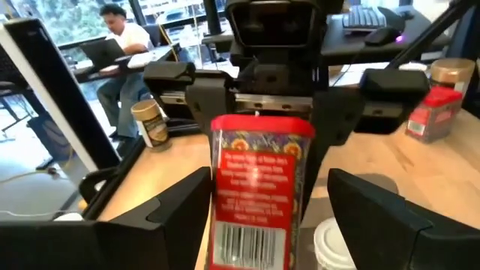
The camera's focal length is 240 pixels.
> The red lid seen at <229, 122> stays where it is. Does the white-lidded jar seen at <332, 254> need to move up or down in the image to get there?
Up.
> Camera-relative depth: does the red lid seen at <229, 122> move closer or farther to get to the white-lidded jar seen at <332, 254>?
Farther.
> camera fixed. does the white-lidded jar seen at <332, 254> move left or right to get centred horizontally?
Left.
> Left or right: which way does the red lid seen at <229, 122> travel to reach the white-lidded jar seen at <332, 254> in this shot?
Right.
> Is the red boxy packet seen at <260, 143> beyond a 4 cm straight-line reach from the fingertips of the gripper?
No.
